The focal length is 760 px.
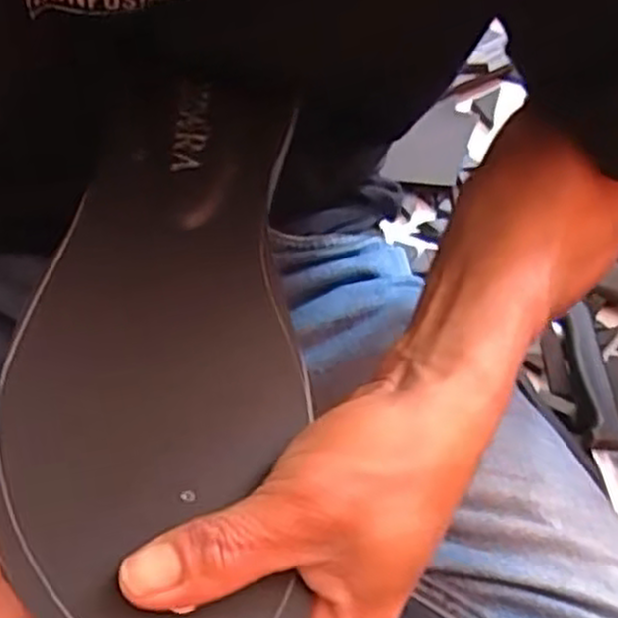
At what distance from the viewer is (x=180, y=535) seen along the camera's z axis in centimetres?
21.8

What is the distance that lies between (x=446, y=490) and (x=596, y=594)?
0.145 metres

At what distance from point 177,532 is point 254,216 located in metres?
0.128

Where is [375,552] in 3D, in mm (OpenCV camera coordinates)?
(20, 72, 223)

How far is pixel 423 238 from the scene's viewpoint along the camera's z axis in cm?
63.6

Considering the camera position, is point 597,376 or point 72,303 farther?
point 597,376

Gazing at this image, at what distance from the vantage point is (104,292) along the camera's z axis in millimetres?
267

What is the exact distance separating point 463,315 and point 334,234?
0.633ft

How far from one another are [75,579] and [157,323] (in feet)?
0.292

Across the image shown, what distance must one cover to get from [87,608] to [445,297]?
0.166 meters

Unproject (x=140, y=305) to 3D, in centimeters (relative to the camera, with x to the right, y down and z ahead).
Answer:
(-5.9, -0.1, 26.7)

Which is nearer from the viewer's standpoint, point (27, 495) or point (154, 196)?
point (27, 495)

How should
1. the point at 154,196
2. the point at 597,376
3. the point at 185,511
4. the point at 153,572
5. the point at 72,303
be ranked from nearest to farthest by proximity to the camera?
1. the point at 153,572
2. the point at 185,511
3. the point at 72,303
4. the point at 154,196
5. the point at 597,376

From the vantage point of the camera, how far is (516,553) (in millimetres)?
349

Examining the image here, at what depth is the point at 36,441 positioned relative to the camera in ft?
0.770

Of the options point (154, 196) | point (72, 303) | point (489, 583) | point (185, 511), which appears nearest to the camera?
point (185, 511)

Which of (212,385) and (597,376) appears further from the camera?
(597,376)

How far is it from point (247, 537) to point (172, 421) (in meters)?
0.051

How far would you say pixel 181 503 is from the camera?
0.772ft

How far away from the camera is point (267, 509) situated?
219mm

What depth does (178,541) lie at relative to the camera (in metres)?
0.217

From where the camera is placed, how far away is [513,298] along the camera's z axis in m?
0.282

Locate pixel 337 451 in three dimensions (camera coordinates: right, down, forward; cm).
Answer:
(0.9, 4.3, 23.1)
